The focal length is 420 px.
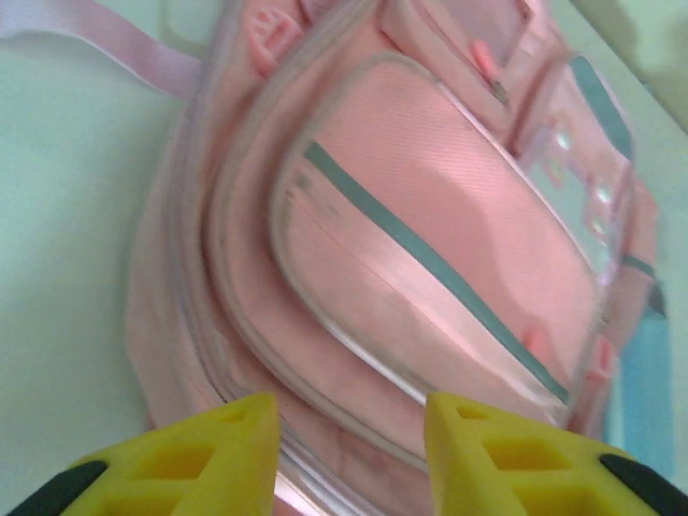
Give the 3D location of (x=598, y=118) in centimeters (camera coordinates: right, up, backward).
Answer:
(20.2, 11.1, -33.4)

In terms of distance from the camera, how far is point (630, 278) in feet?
1.099

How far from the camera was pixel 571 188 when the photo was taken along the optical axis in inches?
11.83

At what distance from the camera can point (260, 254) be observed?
18.7 cm

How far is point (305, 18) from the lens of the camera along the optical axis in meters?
0.217

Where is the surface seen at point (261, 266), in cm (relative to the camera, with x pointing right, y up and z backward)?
(-3.7, -0.4, -18.7)

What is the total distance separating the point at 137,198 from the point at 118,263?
0.033 meters

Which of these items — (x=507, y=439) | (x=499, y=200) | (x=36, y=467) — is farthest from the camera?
(x=499, y=200)

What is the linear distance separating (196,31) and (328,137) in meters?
0.101

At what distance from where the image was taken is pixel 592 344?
293 millimetres

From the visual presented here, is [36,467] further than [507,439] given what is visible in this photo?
Yes

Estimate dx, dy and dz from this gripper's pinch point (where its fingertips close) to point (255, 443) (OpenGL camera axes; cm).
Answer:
(-1.7, 0.2, 2.0)

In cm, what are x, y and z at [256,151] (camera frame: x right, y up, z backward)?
(-4.1, 4.9, -19.5)

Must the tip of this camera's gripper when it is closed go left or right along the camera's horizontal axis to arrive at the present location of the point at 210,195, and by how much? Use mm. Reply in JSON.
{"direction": "left", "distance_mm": 61}

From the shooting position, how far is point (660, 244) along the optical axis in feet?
1.715

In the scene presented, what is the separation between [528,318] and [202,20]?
252 mm

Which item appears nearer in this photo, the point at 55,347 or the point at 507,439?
the point at 507,439

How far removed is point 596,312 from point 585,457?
0.271m

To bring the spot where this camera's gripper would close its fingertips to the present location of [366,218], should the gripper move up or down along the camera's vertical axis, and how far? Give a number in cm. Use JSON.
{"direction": "up", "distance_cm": 5.3}

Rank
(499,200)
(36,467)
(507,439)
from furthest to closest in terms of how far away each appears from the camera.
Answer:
(499,200), (36,467), (507,439)

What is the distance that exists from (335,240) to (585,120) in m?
0.250

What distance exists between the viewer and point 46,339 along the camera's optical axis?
0.181 metres

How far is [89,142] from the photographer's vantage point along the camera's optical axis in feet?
0.639

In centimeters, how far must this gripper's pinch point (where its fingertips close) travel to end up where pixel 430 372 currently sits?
12.5

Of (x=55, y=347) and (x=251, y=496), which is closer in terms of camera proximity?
(x=251, y=496)

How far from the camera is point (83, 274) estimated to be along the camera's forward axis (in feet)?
0.621

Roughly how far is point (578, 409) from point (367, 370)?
0.176 m
